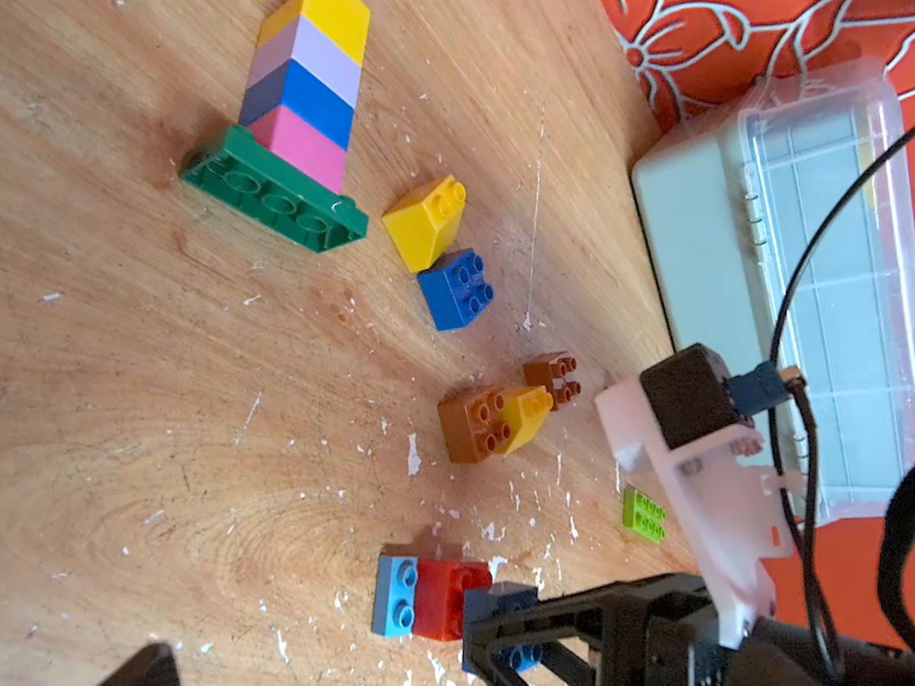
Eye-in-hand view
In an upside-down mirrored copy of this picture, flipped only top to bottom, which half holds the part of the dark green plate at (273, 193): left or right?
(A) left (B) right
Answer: A
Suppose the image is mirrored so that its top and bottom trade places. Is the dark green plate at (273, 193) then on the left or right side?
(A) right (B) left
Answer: B
